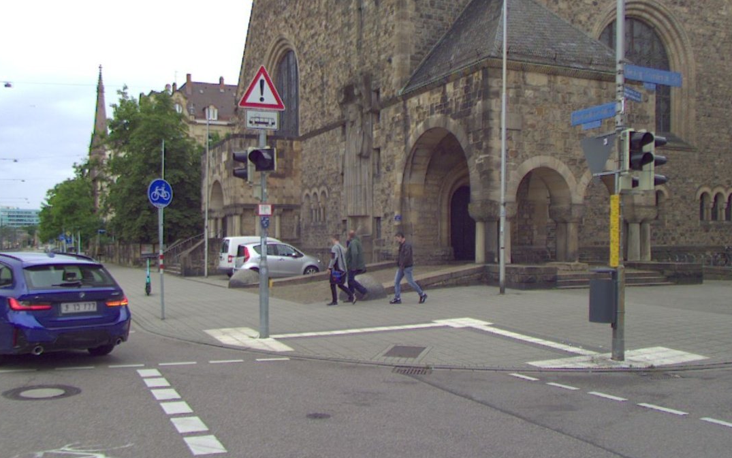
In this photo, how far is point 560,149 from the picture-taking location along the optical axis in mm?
22222

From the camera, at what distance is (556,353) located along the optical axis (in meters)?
10.3

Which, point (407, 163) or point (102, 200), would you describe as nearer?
point (407, 163)

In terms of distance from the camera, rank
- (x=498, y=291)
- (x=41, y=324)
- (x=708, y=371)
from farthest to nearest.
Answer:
(x=498, y=291) > (x=708, y=371) > (x=41, y=324)

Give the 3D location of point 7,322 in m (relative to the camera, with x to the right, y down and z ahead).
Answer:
(-4.33, 1.08, 7.80)

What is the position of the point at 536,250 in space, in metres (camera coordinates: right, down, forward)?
(6.97, 0.87, 28.50)

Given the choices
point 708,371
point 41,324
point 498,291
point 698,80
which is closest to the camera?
point 41,324

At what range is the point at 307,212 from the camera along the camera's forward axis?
114ft

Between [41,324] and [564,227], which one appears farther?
[564,227]

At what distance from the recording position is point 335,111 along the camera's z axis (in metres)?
31.2

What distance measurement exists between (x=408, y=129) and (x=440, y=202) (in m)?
3.07

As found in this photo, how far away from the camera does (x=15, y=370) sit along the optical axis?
795 cm

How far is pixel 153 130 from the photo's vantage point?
151ft

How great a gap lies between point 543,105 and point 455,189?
6.47 metres

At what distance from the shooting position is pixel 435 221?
2640 centimetres

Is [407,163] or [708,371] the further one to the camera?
[407,163]

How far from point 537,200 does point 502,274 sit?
11.3 m

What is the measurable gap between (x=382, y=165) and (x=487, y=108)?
6.90m

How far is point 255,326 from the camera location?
42.1ft

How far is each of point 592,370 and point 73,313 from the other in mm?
6825

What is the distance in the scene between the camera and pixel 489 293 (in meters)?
18.2

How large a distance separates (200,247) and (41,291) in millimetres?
24954

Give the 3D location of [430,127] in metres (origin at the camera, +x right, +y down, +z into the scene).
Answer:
(2.19, -3.42, 24.00)
